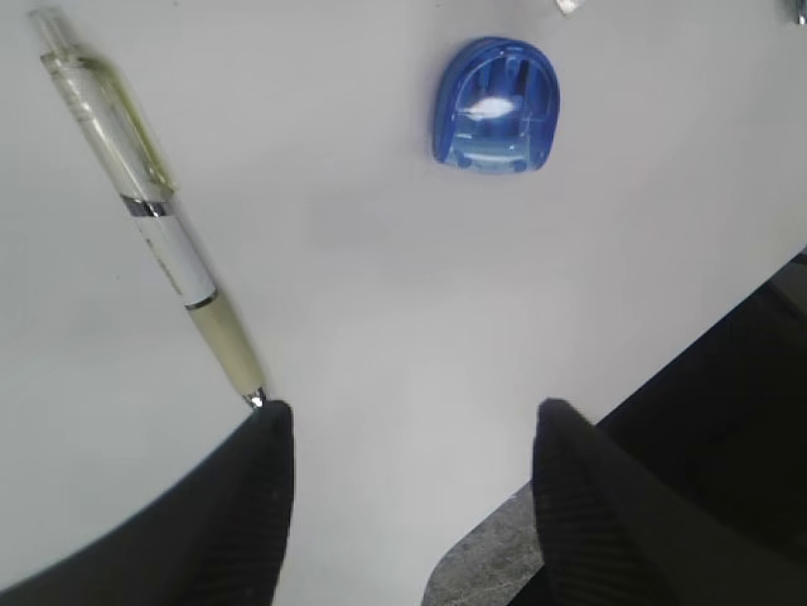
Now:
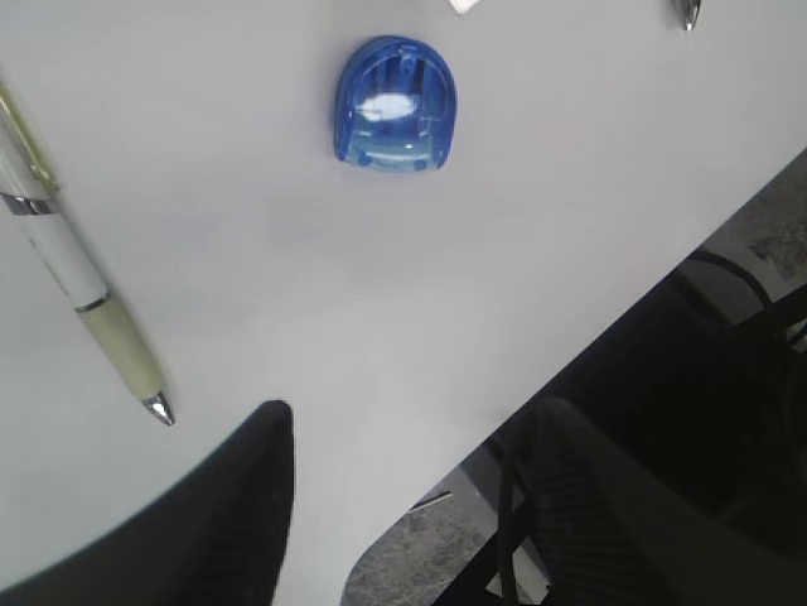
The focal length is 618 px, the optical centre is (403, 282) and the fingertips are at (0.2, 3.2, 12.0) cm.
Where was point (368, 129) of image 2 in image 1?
[469, 131]
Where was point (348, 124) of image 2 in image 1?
[450, 127]
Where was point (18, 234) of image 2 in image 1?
[136, 234]
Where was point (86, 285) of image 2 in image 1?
[196, 285]
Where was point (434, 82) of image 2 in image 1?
[537, 83]
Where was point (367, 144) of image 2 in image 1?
[467, 146]
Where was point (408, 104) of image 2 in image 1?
[510, 105]
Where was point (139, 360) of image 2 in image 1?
[241, 356]
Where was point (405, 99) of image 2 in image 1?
[507, 100]
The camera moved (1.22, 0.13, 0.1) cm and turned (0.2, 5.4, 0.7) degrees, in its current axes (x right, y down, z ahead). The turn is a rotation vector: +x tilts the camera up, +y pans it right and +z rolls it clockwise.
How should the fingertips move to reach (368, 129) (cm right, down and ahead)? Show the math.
Match in image 1: (469, 131)
Lens distortion: small
Corrected for the turn = (469, 131) rotated by (-0.2, -5.4, -0.7) degrees = (409, 134)
Disparity in x = 409 - 368 = 41 px
Pixels from centre = 409 - 403 = 6 px
Depth = (focal length × move right - pixels from centre × move ahead) / disparity = (618 × 1.22 - 6 × 0.1) / 41 = (753.96 - 0.6) / 41 = 753.36 / 41 = 18.4 cm
Right of the camera = (x - centre x) × depth / focal length = (368 - 403) × 18.4 / 618 = -1.0 cm
Down from the camera = (y - centre y) × depth / focal length = (129 - 282) × 18.4 / 618 = -4.6 cm
Offset = (right, down, depth) - fingertips = (-1.0, -4.6, 18.4) - (0.2, 3.2, 12.0) = (-1.2, -7.8, 6.4) cm
Between the fingers? no
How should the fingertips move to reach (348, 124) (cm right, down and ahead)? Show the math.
Match in image 1: (450, 127)
Lens distortion: small
Corrected for the turn = (450, 127) rotated by (-0.2, -5.4, -0.7) degrees = (390, 129)
Disparity in x = 390 - 348 = 42 px
Pixels from centre = 390 - 403 = -13 px
Depth = (focal length × move right - pixels from centre × move ahead) / disparity = (618 × 1.22 - (-13) × 0.1) / 42 = (753.96 - (-1.3)) / 42 = 755.26 / 42 = 18.0 cm
Right of the camera = (x - centre x) × depth / focal length = (348 - 403) × 18.0 / 618 = -1.6 cm
Down from the camera = (y - centre y) × depth / focal length = (124 - 282) × 18.0 / 618 = -4.6 cm
Offset = (right, down, depth) - fingertips = (-1.6, -4.6, 18.0) - (0.2, 3.2, 12.0) = (-1.8, -7.8, 6.0) cm
Between the fingers? no
